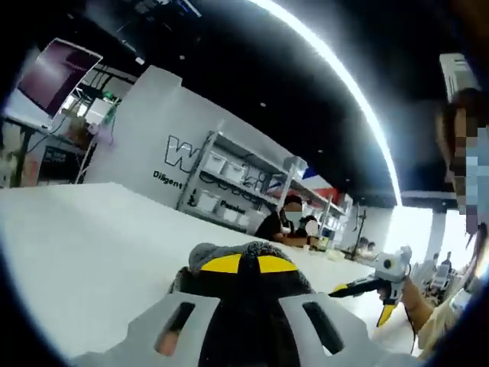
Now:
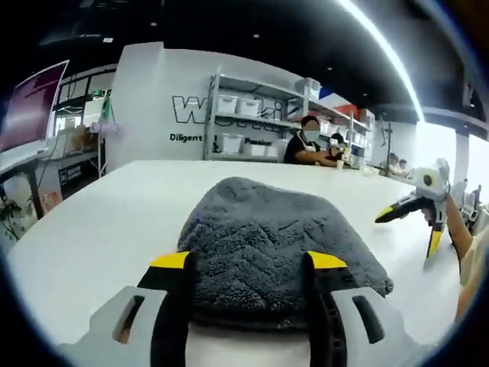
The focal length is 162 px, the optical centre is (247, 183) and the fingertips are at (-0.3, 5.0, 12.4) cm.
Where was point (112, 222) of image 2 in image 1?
[90, 242]
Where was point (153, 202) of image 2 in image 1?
[128, 239]
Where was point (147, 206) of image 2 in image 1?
[123, 240]
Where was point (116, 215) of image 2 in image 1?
[94, 237]
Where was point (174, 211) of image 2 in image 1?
[147, 254]
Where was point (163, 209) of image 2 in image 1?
[137, 250]
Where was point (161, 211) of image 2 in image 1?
[135, 251]
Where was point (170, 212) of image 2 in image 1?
[144, 253]
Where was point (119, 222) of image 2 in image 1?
[97, 245]
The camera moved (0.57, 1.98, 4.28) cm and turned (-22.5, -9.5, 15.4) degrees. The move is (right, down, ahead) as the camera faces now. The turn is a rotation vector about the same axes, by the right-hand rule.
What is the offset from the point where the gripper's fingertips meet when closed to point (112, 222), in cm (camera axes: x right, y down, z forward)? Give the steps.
In image 1: (90, 242)
Lens distortion: too large to triangulate
Estimated depth ≈ 19.1 cm
Right of the camera ≈ -22.0 cm
Down from the camera ≈ 6.3 cm
From the fingertips = (right, down, depth) - fingertips = (-22.0, 6.3, 19.1) - (-0.3, 5.0, 12.4) = (-21.7, 1.3, 6.7) cm
Between the fingers? no
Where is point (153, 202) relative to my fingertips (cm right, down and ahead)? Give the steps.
In image 1: (128, 239)
Lens distortion: too large to triangulate
Estimated depth ≈ 29.2 cm
Right of the camera ≈ -19.3 cm
Down from the camera ≈ 4.0 cm
From the fingertips = (right, down, depth) - fingertips = (-19.3, 4.0, 29.2) - (-0.3, 5.0, 12.4) = (-19.0, -1.0, 16.8) cm
Between the fingers? no
